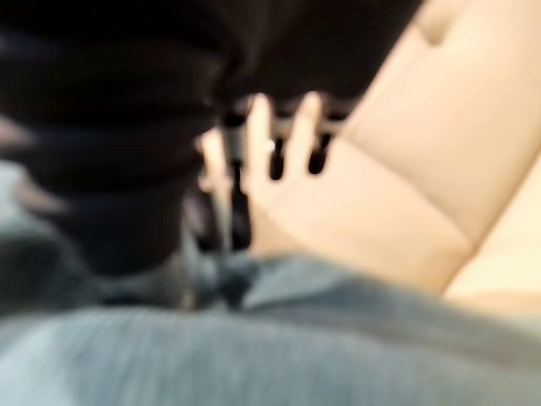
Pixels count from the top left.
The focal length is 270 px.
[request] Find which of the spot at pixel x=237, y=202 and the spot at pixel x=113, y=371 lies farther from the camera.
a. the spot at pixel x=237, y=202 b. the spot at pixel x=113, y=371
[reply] a.
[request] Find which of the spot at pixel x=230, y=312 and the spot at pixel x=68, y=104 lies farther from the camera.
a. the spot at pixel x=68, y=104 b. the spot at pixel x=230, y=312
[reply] b.
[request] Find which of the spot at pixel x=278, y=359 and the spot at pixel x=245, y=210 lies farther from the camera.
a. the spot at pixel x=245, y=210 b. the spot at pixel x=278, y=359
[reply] a.
